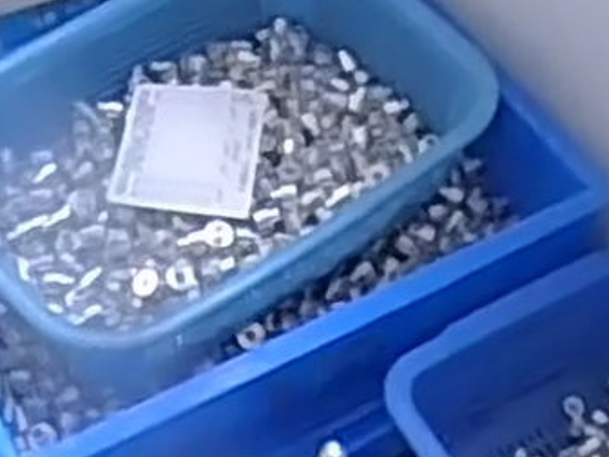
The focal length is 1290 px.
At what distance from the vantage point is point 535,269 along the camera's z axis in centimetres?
81.5

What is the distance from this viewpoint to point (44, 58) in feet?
2.839

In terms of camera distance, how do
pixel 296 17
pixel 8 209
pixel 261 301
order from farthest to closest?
1. pixel 296 17
2. pixel 8 209
3. pixel 261 301

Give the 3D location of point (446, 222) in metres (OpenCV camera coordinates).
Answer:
(0.094, -0.004, 0.861)

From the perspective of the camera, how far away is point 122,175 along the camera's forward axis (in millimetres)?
823

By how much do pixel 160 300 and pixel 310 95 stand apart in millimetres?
202

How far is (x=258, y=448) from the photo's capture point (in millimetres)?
800

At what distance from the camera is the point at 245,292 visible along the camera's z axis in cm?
75.7

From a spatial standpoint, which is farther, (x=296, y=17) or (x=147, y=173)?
(x=296, y=17)

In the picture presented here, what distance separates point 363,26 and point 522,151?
14.5 centimetres

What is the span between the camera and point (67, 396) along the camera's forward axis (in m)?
0.795

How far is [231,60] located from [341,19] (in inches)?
3.38

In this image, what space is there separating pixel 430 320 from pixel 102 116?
0.269m

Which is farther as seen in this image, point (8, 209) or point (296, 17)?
point (296, 17)

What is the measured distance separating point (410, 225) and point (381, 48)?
0.432 ft

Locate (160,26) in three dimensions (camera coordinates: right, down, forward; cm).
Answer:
(-10.3, -14.4, 91.6)

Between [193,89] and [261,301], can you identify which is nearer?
[261,301]

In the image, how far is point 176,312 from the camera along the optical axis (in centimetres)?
76.0

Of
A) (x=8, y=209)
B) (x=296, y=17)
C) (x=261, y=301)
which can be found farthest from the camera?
(x=296, y=17)

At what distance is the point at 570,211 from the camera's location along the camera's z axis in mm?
802

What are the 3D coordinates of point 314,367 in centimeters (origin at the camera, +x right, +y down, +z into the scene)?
(0.6, 8.6, 80.0)

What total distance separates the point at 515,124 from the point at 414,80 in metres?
0.081

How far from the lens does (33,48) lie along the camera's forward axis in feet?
2.825
